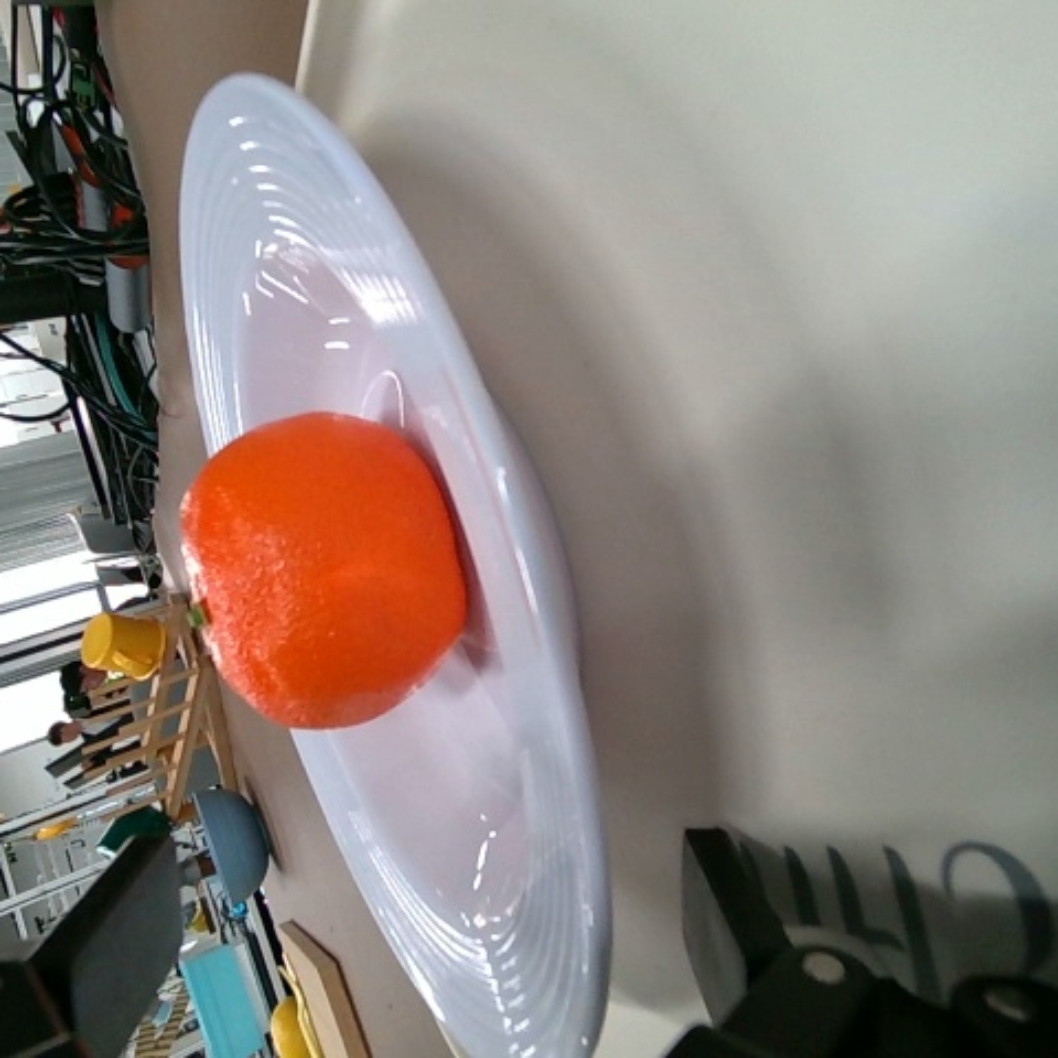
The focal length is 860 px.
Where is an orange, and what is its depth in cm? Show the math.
Pixel: (316, 519)
Opposite edges: (288, 420), (363, 720)
Size in the image = √((363 - 288)² + (720 - 420)²) = 309 px
Real size ≈ 6.9 cm
Distance from the camera = focal length × real size / size in the image = 860 × 6.9 / 309 = 19.2 cm
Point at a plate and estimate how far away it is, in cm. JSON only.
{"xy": [457, 799], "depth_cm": 22.3}
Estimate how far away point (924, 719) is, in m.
0.104
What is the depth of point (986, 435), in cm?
8.6
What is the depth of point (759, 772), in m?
0.135
